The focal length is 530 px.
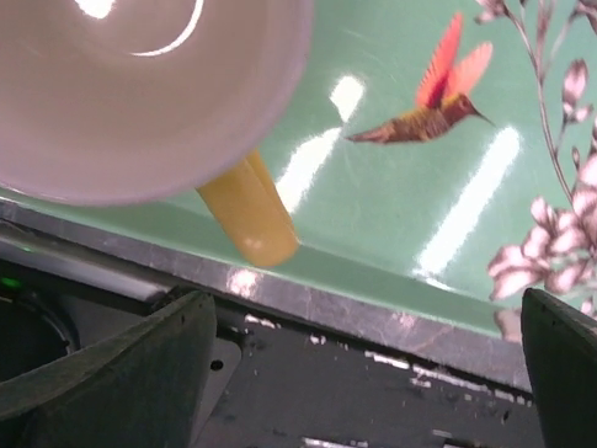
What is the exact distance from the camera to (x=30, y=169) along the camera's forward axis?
4.36 inches

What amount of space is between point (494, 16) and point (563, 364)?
0.526 feet

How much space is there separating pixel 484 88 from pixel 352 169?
0.225 ft

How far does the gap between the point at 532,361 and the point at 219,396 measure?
176 millimetres

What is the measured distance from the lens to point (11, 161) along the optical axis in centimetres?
11.0

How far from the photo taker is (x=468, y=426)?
32.0 cm

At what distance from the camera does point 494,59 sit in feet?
0.73

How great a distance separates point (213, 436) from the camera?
275mm

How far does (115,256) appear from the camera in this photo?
23.6 cm

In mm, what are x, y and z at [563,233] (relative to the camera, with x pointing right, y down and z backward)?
(142, 5, -269)

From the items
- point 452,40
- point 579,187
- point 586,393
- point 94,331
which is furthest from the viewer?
point 579,187

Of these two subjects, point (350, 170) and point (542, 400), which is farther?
point (350, 170)

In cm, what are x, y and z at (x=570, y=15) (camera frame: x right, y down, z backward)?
(11.9, -9.2, -22.0)

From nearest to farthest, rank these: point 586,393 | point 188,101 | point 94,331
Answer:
1. point 586,393
2. point 188,101
3. point 94,331

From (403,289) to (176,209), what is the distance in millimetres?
112

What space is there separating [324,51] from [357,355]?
15.5 centimetres

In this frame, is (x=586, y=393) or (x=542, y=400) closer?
(x=586, y=393)

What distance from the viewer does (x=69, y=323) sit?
230mm

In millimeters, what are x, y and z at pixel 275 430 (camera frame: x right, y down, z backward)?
(-12, 110, -284)

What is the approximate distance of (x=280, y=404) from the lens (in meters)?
0.28

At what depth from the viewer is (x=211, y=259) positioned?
22.4 cm

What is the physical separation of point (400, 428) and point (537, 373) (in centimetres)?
20.0

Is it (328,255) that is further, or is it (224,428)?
(224,428)
